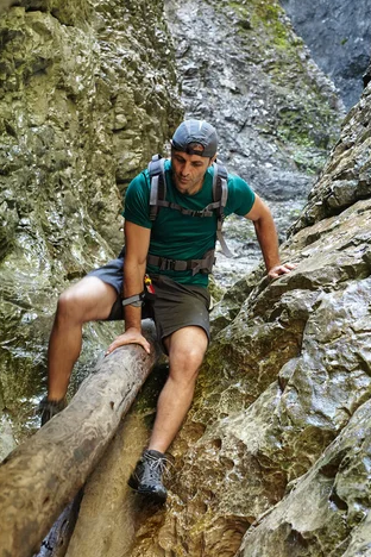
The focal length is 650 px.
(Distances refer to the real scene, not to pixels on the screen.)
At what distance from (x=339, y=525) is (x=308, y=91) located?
17.3 m

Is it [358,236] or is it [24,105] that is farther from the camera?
[24,105]

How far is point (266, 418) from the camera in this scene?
4288 mm

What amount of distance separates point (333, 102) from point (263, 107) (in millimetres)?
2311

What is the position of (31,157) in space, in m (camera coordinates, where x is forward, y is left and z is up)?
(6.61, 1.56, 1.22)

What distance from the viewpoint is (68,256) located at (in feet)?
22.3

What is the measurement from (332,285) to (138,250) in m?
1.44

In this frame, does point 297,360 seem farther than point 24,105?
No

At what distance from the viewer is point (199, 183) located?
4850 mm

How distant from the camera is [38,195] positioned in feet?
22.1

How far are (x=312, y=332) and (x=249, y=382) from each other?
65 centimetres

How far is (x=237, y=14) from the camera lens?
61.7 ft

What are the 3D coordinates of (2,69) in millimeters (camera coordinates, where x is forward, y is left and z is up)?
(6443, 1793, 2047)

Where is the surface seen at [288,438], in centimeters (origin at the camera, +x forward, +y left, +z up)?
(407, -64, -100)

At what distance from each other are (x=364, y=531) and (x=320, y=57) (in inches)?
952

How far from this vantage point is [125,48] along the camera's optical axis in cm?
966

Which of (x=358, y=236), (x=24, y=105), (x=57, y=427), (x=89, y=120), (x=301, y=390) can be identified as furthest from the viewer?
(x=89, y=120)

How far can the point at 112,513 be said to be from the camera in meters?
4.42

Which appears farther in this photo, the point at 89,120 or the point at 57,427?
the point at 89,120

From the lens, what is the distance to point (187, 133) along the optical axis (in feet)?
15.0

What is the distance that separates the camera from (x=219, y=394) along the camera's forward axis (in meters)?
4.88

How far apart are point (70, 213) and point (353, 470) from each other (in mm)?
5134

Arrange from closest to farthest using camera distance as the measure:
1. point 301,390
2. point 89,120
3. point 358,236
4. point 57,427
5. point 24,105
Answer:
point 57,427
point 301,390
point 358,236
point 24,105
point 89,120
